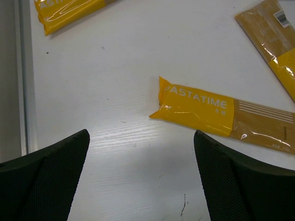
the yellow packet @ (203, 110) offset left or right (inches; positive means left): -4.3
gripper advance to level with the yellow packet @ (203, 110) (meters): 0.135
